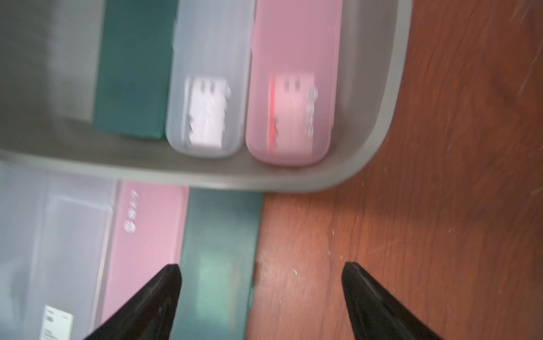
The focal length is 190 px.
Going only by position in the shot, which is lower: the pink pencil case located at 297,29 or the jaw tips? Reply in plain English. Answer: The jaw tips are lower in the shot.
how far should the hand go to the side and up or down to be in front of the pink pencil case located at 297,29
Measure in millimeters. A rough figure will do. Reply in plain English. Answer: Translate 26 mm to the right and 114 mm up.
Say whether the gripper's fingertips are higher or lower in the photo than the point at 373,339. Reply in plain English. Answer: The gripper's fingertips are higher in the photo.
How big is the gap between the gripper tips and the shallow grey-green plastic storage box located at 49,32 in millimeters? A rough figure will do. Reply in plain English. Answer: 332 mm away.
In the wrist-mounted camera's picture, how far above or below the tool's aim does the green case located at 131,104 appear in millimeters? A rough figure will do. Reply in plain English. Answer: Nudge it 57 mm up.
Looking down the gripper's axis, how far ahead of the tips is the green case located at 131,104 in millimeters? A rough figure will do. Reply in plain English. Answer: 129 mm along the approach axis.
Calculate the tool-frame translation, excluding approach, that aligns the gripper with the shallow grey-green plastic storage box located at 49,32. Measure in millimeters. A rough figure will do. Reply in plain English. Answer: The sideways and vertical offset from the gripper's axis to the shallow grey-green plastic storage box located at 49,32 is 245 mm to the left and 120 mm up.
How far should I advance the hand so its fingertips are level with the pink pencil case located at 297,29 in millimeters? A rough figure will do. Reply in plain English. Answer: 129 mm along the approach axis.
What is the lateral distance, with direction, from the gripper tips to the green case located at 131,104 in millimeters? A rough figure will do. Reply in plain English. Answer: Roughly 132 mm to the left for the green case located at 131,104.
